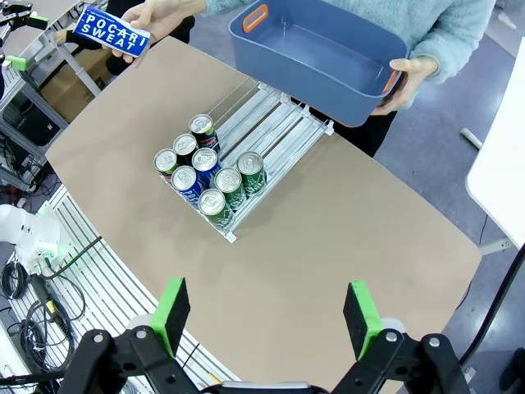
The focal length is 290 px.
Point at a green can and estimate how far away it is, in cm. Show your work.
Pixel: (214, 207)
Opposite edges: (206, 217), (225, 198)
Apparent span = sqrt((225 - 206)^2 + (217 - 198)^2) = 27 px
True span ≈ 4.8 cm
Depth = focal length * true span / apparent span = 290 * 4.8 / 27 = 51.6 cm
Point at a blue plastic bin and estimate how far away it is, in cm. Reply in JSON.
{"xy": [308, 48], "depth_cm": 53.5}
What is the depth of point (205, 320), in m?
0.608
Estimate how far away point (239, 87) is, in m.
0.788
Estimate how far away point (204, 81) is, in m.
0.804
